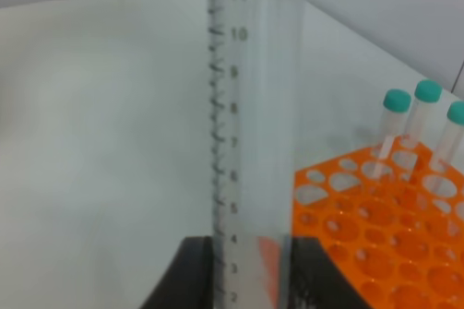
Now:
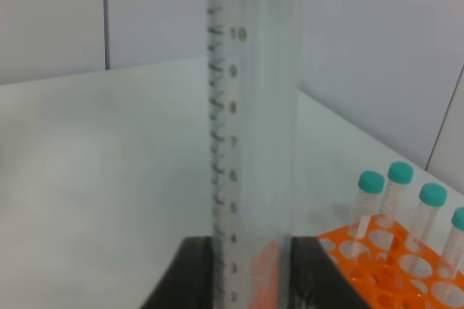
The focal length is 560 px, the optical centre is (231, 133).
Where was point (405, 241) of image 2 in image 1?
[429, 161]
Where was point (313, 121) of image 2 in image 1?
[334, 42]
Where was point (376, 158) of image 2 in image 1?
[402, 77]
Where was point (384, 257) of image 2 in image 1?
[406, 178]
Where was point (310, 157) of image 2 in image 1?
[331, 79]
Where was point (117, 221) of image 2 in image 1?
[135, 143]
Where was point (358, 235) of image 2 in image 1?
[381, 156]
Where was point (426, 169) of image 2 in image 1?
[452, 90]
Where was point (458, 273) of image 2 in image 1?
on the gripper
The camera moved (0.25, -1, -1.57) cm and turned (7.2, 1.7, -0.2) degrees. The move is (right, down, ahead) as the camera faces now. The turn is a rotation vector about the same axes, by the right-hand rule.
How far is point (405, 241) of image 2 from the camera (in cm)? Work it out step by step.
Same point in image 1: (429, 161)
Lens distortion: small
Corrected for the turn = (429, 161) rotated by (-7.2, -1.7, 0.2) degrees = (413, 232)
Parallax in y = 232 - 241 = -9 px, too small to triangulate
Depth by eye: about 52.9 cm
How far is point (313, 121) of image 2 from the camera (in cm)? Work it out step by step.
Same point in image 1: (334, 42)
Lens distortion: small
Corrected for the turn = (334, 42) rotated by (-7.2, -1.7, 0.2) degrees = (316, 114)
Parallax in y = 114 - 121 = -7 px, too small to triangulate
Depth by eye: about 83.7 cm
